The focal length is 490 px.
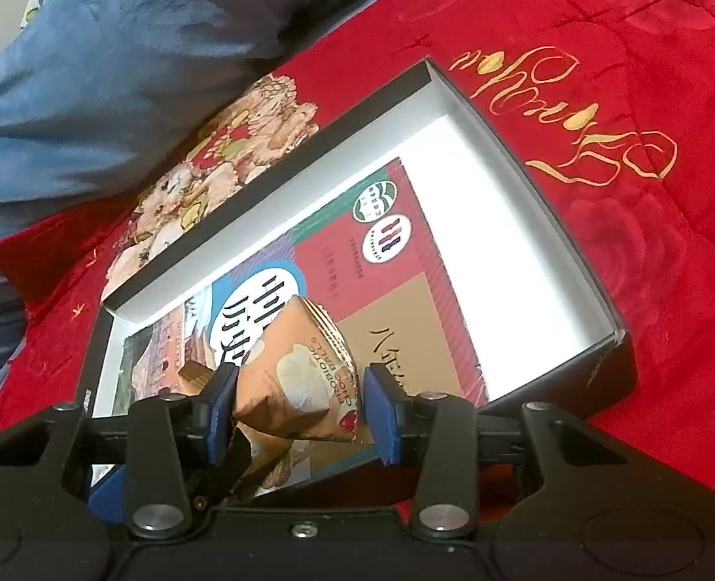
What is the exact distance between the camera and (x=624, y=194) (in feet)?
0.611

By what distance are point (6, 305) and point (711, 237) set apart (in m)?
0.788

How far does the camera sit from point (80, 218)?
0.561 m

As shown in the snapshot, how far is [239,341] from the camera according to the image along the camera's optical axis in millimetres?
285

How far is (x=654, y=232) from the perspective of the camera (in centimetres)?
16.8

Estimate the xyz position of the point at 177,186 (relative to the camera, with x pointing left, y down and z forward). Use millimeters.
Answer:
(208, -121, 532)

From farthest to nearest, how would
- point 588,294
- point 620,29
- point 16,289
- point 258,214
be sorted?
point 16,289 > point 258,214 > point 620,29 > point 588,294

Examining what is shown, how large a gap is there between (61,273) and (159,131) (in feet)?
0.800

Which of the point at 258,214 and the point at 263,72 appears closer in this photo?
the point at 258,214

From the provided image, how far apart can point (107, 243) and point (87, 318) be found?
0.144 m

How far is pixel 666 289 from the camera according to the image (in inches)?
6.05

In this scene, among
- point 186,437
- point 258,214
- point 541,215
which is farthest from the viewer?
point 258,214

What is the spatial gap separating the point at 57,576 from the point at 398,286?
0.204m

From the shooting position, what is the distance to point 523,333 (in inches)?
7.11

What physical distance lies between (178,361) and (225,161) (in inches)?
9.89

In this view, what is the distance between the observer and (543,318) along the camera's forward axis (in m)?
0.180

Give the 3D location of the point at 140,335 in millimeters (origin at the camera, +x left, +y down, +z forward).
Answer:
(173, 38, 363)

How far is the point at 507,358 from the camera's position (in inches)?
7.01

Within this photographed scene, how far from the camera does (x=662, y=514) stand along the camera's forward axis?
0.054 m

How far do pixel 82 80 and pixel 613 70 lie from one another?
0.529 metres

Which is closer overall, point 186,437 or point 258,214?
point 186,437

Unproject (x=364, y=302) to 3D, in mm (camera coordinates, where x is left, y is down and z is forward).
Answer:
(-4, 6, 241)

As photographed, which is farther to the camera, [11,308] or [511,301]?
[11,308]
